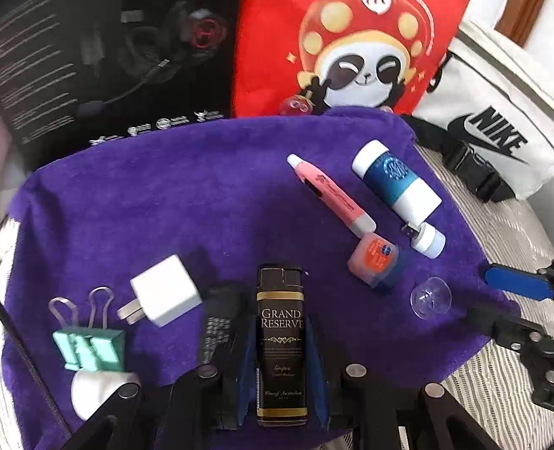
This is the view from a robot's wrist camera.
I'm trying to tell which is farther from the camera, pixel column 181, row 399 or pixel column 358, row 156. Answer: pixel column 358, row 156
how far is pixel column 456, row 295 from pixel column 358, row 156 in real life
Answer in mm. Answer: 139 mm
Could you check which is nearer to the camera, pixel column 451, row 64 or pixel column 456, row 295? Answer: pixel column 456, row 295
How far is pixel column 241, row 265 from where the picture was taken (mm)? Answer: 160 mm
